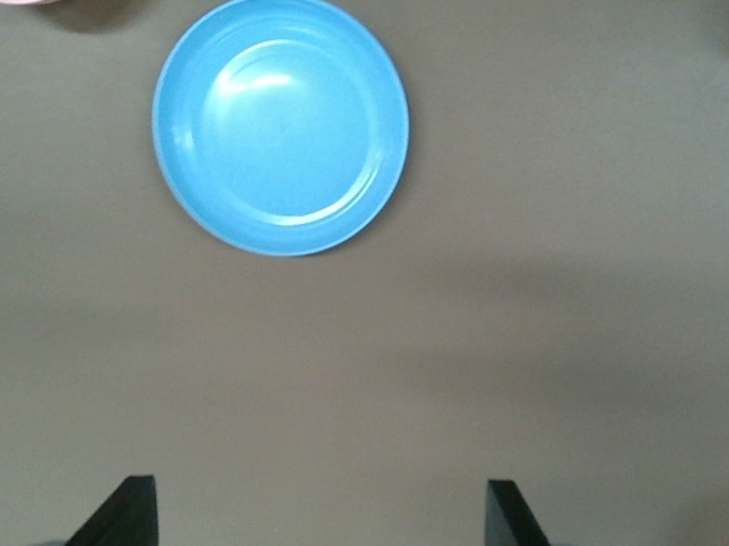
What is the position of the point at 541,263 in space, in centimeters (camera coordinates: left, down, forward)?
(-15.4, -0.8, 48.8)

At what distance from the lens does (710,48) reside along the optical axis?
17.66 inches

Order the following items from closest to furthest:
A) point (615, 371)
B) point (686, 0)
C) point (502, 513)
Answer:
point (502, 513), point (686, 0), point (615, 371)

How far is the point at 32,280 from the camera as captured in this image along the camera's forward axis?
0.494 meters

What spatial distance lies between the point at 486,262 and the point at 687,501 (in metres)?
0.323

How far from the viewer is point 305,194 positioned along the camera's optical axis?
1.541 ft

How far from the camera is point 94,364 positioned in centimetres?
51.2

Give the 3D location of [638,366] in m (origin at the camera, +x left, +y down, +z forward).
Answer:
(-0.252, 0.086, 0.509)

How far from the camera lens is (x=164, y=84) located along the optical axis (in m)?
0.436

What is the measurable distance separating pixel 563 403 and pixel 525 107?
0.270 meters

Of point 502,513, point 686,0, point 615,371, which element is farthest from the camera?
point 615,371

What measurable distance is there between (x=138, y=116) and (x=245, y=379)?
0.806 ft

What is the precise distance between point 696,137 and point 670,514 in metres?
0.365

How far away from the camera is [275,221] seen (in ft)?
1.549

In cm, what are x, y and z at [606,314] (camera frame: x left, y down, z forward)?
(-21.7, 3.7, 49.8)

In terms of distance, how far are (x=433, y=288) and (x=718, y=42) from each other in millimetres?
300

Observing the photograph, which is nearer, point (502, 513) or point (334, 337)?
point (502, 513)

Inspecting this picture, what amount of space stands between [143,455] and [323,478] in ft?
0.574

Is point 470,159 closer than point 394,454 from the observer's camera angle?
Yes

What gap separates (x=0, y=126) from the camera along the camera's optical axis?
464 mm

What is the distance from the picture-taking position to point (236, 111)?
0.456 metres

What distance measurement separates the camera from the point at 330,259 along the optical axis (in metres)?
0.488

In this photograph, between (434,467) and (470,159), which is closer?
(470,159)
